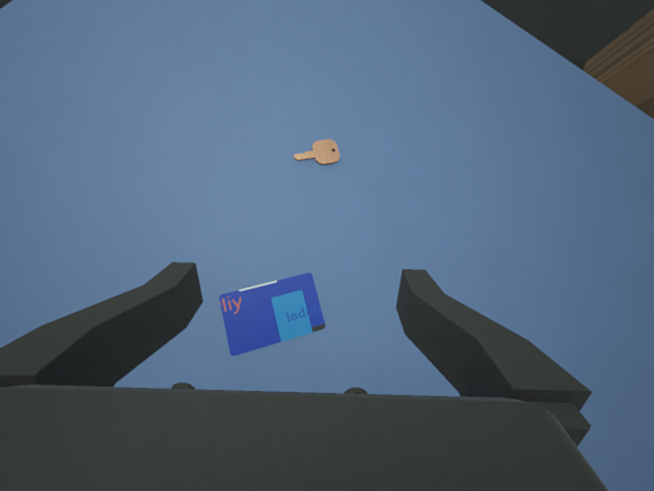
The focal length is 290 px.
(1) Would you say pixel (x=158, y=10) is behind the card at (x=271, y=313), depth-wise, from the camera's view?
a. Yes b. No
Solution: a
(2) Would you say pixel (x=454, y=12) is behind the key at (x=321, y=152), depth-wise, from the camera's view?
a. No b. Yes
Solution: b
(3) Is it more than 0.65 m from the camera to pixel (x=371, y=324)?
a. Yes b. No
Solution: b
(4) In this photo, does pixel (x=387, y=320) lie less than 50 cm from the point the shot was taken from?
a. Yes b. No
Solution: a
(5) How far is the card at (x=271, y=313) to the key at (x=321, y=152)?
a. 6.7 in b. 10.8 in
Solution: a
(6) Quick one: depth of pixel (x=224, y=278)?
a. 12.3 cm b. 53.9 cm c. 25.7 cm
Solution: c
